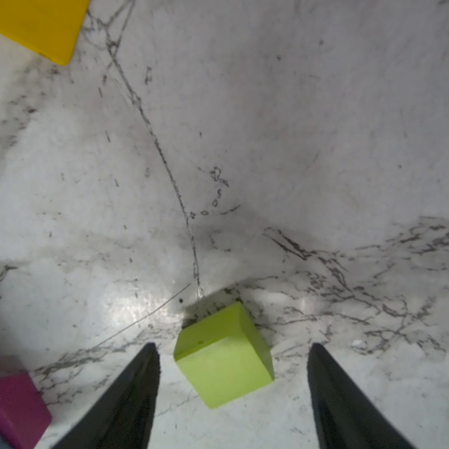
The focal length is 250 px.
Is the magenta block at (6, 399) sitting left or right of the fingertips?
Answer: Left.
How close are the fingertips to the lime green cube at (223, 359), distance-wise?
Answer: 4 mm.
